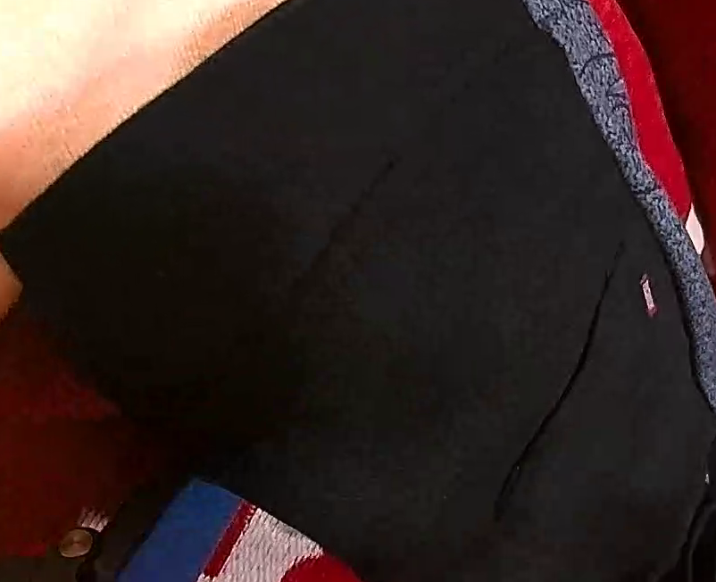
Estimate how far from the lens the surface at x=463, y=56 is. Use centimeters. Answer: 15.0 centimeters
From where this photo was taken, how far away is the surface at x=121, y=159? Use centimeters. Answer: 10.2 centimeters
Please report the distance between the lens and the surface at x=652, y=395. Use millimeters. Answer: 210 millimeters
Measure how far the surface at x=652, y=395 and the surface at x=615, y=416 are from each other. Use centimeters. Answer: 3.3 centimeters
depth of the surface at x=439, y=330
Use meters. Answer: 0.141 meters
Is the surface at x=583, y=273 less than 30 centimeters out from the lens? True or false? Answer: True
